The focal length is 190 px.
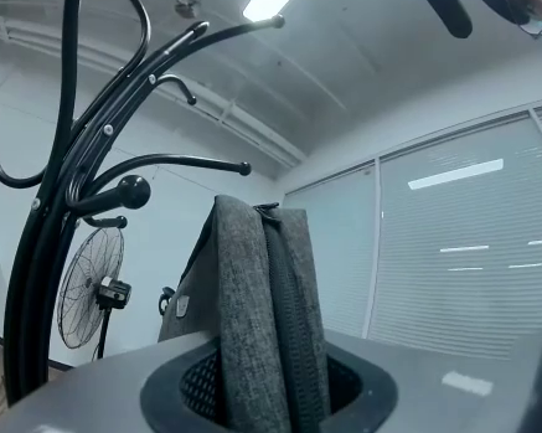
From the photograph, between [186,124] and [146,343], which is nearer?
[146,343]

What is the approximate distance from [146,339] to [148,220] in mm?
1049

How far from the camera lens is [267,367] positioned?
0.065 meters

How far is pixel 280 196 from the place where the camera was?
6.898ft

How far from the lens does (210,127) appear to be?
198.1 centimetres

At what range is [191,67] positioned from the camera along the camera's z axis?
1.624 meters

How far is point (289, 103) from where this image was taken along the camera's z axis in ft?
6.509

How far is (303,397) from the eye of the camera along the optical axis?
0.060 meters

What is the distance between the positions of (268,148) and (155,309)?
188.7 cm

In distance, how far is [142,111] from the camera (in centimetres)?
156.1

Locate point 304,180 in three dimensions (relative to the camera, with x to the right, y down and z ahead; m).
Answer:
(0.336, -0.364, 1.864)

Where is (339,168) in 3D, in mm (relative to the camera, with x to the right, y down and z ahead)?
(572, -412, 1524)

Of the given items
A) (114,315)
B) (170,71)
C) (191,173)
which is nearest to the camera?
(114,315)

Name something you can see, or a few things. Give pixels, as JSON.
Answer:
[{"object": "black strap", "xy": [361, 421]}]

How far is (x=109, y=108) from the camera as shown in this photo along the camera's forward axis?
0.148 meters

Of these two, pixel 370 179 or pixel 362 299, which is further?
pixel 370 179

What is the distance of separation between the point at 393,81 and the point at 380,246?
5.075 feet

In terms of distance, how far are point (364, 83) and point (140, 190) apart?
7.713 feet
